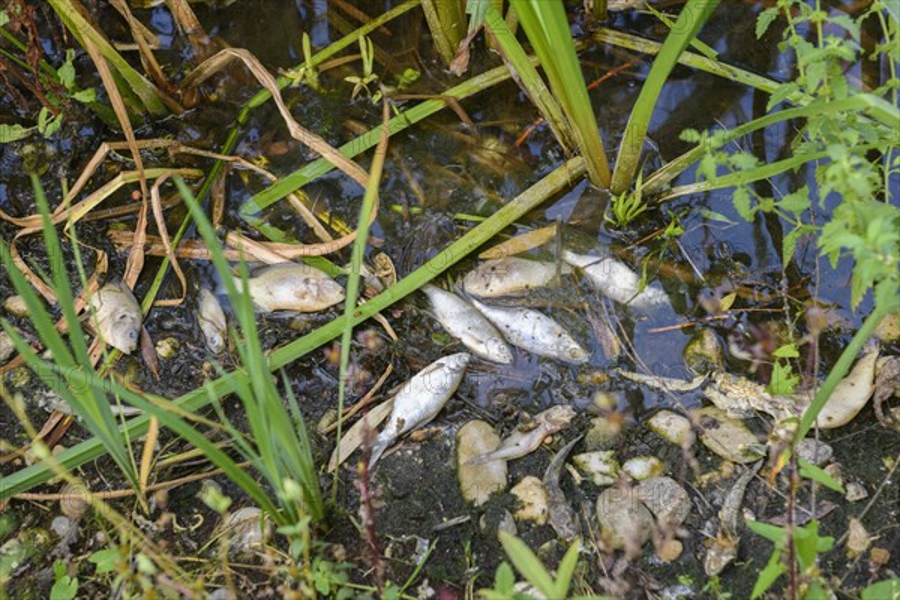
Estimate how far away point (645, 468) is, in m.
1.492
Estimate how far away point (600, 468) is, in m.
1.493
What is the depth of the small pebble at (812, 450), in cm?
148.4
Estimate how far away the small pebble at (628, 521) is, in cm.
146.0
